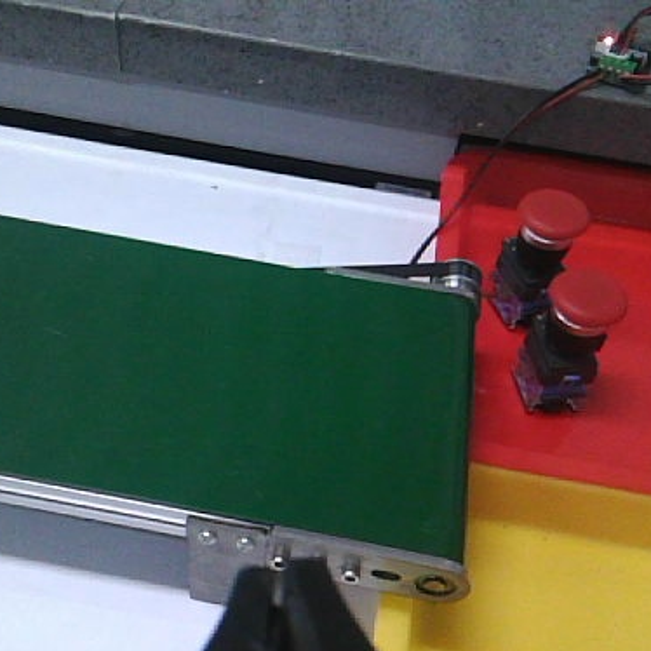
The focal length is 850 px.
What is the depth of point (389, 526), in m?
0.34
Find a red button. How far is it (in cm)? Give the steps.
Position in the image: (552, 213)
Edges: (530, 191), (575, 235)
Span in pixels = sqrt((575 - 530)**2 + (235 - 191)**2) = 63 px
Real span ~ 3.5 cm
Distance = focal length * real span / span in pixels = 850 * 3.5 / 63 = 47.2 cm
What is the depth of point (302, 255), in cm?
54.0
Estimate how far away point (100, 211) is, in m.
0.55
